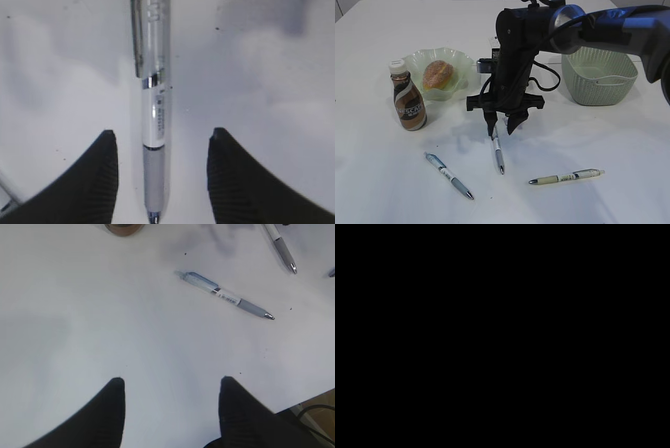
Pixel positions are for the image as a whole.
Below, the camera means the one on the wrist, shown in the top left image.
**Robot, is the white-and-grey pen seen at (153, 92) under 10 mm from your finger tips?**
No.

